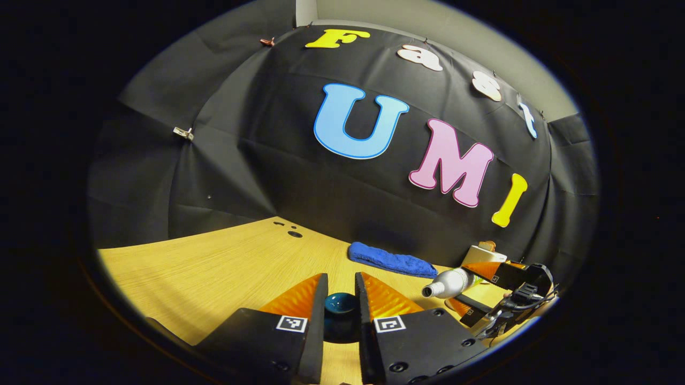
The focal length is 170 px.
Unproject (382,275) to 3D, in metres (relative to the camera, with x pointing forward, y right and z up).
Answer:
(0.488, 0.115, -0.284)

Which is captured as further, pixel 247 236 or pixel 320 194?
pixel 320 194

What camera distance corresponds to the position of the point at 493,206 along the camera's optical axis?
2.167 ft

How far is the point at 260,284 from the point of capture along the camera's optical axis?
0.794ft

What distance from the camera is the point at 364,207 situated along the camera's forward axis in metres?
0.708

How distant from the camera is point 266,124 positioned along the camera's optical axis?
0.652 meters

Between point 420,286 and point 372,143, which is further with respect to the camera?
point 372,143

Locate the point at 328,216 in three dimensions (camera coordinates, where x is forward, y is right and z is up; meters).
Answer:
(0.729, -0.075, -0.097)

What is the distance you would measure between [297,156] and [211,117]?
0.450 m

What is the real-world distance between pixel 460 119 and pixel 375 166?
529mm

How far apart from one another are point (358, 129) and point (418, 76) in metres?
0.493

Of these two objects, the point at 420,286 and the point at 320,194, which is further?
the point at 320,194

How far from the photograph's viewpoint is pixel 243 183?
2.213ft

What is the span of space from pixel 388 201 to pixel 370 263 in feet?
0.961

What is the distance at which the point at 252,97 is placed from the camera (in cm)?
58.3

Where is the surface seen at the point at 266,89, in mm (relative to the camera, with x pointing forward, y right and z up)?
(601, -377, 578)

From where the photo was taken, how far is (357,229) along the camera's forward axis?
0.727m

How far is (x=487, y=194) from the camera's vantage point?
655 mm

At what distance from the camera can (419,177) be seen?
67.1cm

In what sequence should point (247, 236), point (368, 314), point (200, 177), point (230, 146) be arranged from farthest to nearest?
point (230, 146) > point (200, 177) > point (247, 236) > point (368, 314)

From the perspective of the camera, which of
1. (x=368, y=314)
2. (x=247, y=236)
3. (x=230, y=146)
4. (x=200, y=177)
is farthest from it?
(x=230, y=146)

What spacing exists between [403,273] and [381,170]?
0.456 meters

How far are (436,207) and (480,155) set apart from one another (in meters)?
0.386
